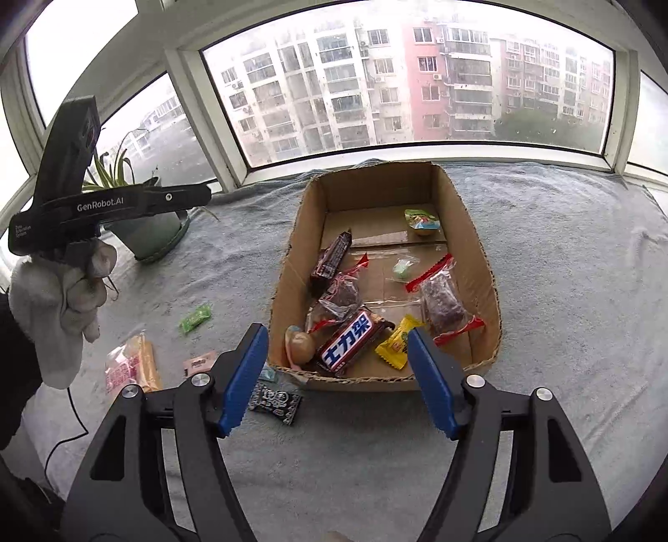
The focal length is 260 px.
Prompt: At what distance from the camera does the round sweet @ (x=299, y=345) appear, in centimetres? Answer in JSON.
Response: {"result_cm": 20.1}

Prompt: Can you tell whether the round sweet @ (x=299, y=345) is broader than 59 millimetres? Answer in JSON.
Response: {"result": false}

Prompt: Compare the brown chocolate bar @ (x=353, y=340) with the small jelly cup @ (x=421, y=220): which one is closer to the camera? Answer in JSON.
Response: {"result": "brown chocolate bar"}

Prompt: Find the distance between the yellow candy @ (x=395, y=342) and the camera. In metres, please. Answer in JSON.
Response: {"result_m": 0.204}

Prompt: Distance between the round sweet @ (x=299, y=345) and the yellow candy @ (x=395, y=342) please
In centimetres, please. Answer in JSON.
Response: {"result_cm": 8.0}

